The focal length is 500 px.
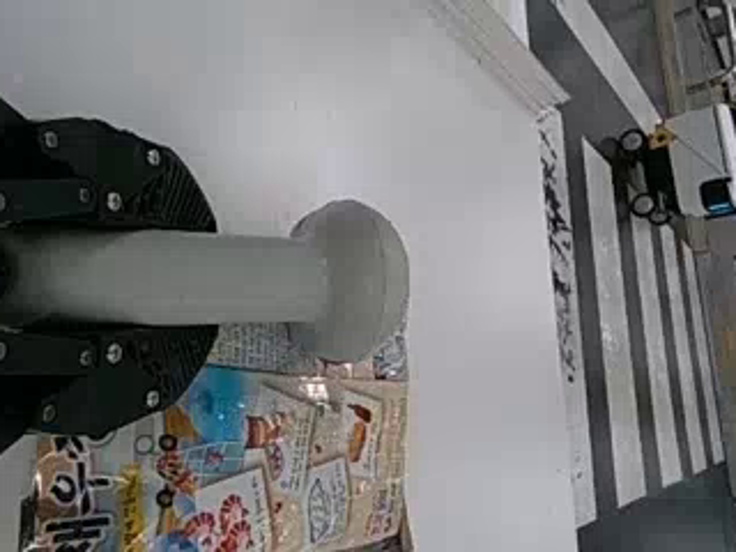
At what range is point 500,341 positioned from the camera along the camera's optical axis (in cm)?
48.2

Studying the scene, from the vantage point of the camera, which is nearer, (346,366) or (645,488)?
(346,366)

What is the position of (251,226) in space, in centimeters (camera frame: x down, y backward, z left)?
(-2.9, -29.2, 6.8)

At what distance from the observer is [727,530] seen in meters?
4.709

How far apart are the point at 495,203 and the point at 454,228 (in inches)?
3.73

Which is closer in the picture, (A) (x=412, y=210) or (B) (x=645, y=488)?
(A) (x=412, y=210)

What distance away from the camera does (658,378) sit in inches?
147.03

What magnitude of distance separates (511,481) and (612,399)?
2823 millimetres

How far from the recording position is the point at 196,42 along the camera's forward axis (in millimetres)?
284

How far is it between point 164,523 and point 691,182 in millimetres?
4269

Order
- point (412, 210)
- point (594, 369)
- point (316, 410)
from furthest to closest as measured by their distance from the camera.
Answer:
point (594, 369)
point (412, 210)
point (316, 410)

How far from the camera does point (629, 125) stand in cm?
429.4

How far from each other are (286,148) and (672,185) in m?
4.228

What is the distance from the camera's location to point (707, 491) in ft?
14.138

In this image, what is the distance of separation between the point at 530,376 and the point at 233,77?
15.65 inches

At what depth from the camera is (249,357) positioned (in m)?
0.220

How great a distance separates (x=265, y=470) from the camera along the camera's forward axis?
8.13 inches

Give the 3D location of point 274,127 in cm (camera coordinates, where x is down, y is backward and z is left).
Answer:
(-9.5, -31.7, 5.9)

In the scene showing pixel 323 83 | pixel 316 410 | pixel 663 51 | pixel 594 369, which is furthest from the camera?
pixel 663 51

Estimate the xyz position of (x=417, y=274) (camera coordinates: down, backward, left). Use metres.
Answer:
(-0.001, -0.402, -0.040)

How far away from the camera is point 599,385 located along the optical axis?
2.767 m

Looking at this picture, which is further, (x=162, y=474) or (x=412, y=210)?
(x=412, y=210)

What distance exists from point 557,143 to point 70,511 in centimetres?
309.0
